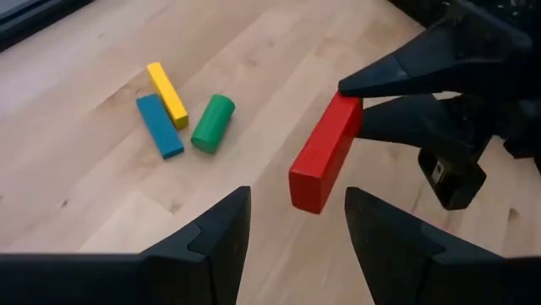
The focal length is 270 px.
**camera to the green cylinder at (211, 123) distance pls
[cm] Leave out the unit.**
30

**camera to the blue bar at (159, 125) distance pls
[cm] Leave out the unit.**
29

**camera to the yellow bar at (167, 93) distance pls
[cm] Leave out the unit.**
30

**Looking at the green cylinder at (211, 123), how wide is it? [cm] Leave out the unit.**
3

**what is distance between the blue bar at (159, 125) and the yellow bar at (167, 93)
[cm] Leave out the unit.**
4

